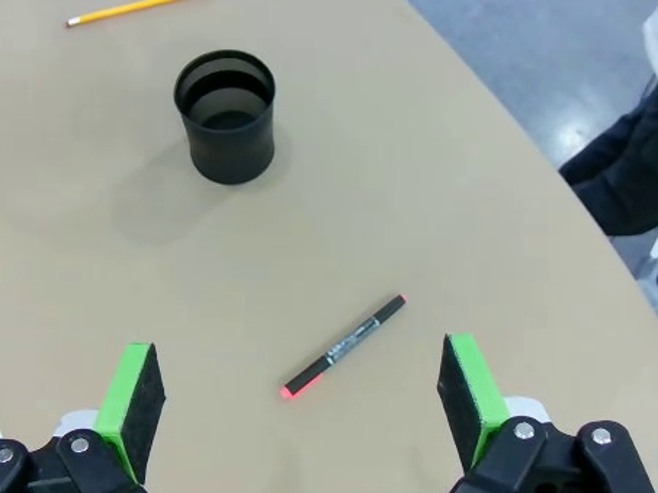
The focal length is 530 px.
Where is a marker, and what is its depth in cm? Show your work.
Pixel: (310, 377)
Edge pixels: (283, 397), (404, 300)
Size in pixels = sqrt((404 - 283)^2 + (397 - 300)^2) = 155 px
Physical size ≈ 13.3 cm
Depth = focal length * physical size / size in pixels = 530 * 13.3 / 155 = 45.5 cm
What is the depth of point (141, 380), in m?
0.121
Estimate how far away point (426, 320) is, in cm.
44.9
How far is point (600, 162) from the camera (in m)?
1.163
